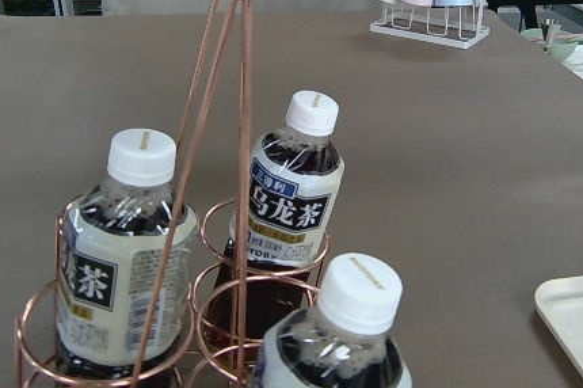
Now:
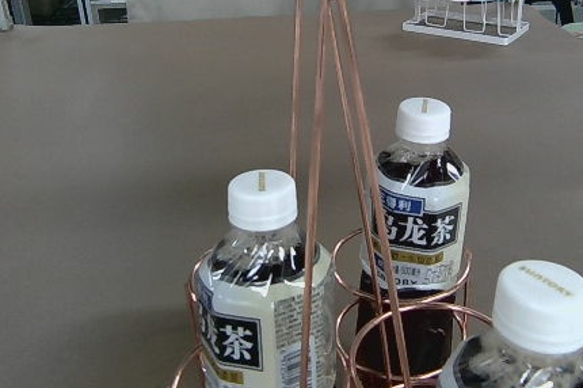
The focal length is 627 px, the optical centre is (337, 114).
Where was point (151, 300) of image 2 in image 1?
hidden
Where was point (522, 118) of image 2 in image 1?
[474, 118]
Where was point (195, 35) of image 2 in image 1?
[168, 30]
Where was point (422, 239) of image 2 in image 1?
moved
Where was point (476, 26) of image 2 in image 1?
[439, 29]
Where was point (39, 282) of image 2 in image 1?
[15, 260]
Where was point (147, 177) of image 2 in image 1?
hidden
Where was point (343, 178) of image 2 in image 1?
hidden
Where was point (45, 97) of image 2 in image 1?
[19, 86]
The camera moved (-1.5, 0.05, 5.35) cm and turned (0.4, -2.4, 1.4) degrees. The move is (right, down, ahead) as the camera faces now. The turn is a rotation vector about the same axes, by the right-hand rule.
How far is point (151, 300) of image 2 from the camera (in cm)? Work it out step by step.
In image 1: hidden, so can't triangulate
Estimated depth ≈ 54.7 cm
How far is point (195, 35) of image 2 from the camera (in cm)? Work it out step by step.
In image 1: (168, 30)
Lens distortion: small
With the camera's turn undone = (168, 30) rotated by (-0.4, 2.4, -1.4) degrees = (194, 39)
Shift in y = 39 − 35 = 4 px, too small to triangulate
Estimated depth ≈ 130.3 cm
